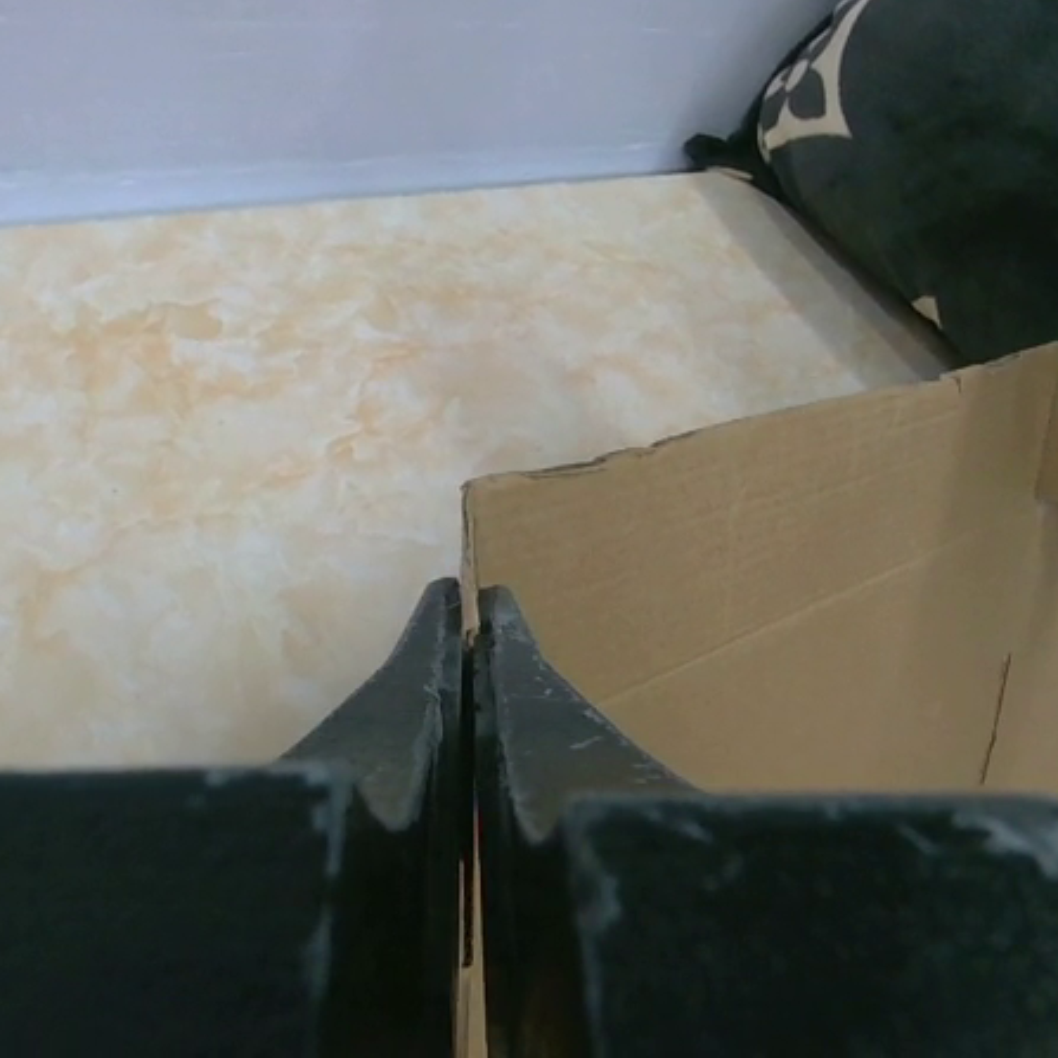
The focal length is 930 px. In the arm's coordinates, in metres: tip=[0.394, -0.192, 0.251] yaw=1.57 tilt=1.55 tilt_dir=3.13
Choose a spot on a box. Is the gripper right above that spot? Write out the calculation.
Box: pixel (876, 590)
Where the gripper would land: (348, 943)
Offset right in the image: about 0.133 m
Offset up in the image: about 0.068 m
Image right, in the arm's axes = (cos(yaw), sin(yaw)) = (cos(1.57), sin(1.57)) = (0.001, 1.000)
Image up, in the arm's axes = (-sin(yaw), cos(yaw)) = (-1.000, 0.001)
Move = offset right * image right + offset up * image up = 0.133 * (0.001, 1.000) + 0.068 * (-1.000, 0.001) = (-0.068, 0.133) m
Target = tip + move = (0.394, -0.192) + (-0.068, 0.133) = (0.326, -0.059) m
Length of the move = sqrt((-0.068)^2 + 0.133^2) = 0.149 m
Lined up (within 0.02 m)? 0.149 >= 0.02, so no
